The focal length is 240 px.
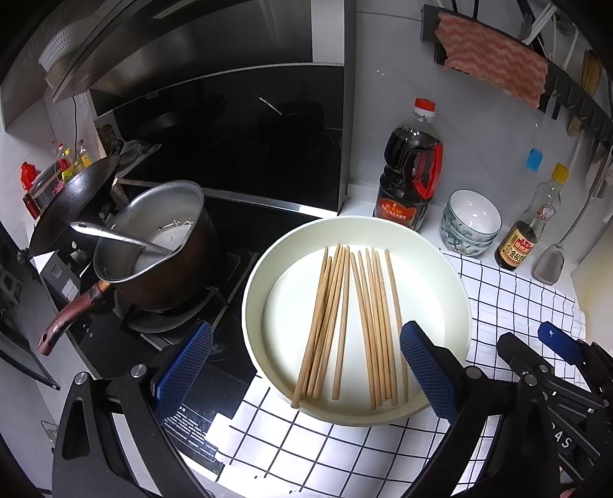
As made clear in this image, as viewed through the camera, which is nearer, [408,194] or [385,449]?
[385,449]

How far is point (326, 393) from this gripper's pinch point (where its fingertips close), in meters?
0.174

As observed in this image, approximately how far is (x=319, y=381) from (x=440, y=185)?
1.395ft

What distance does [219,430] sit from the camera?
0.223 metres

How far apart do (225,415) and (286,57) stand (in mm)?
508

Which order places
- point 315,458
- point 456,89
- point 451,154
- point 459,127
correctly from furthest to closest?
1. point 451,154
2. point 459,127
3. point 456,89
4. point 315,458

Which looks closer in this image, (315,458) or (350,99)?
(315,458)

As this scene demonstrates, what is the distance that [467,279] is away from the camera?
353mm

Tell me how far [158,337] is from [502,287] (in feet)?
2.024

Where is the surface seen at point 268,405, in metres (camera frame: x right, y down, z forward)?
(-0.048, 0.185, 0.248)

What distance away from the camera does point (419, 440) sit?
8.23 inches

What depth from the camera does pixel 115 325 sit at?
0.315 metres

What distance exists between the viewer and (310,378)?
0.830 feet

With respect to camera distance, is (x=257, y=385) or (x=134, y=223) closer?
(x=257, y=385)

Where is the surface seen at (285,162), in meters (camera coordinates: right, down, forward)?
(-0.040, -0.177, 0.421)

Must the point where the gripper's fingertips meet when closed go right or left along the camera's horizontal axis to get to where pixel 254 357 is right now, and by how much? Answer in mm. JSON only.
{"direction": "left", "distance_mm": 53}

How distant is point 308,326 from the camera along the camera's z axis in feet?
1.000

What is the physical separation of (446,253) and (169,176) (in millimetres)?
722

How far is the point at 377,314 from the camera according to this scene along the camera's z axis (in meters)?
0.307

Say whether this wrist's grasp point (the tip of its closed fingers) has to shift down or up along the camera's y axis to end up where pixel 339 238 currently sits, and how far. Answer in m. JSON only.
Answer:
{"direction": "up", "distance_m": 0.064}

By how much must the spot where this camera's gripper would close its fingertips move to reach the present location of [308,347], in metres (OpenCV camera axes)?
(0.003, 0.078, 0.145)

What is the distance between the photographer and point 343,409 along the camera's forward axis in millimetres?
231

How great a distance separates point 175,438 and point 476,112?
69.2 centimetres

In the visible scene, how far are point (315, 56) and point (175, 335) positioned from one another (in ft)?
1.543

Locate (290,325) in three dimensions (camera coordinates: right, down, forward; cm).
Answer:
(-2.1, 9.3, 30.6)

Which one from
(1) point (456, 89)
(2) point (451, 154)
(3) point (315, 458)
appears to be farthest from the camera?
(2) point (451, 154)

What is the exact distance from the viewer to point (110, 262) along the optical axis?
27.4 cm
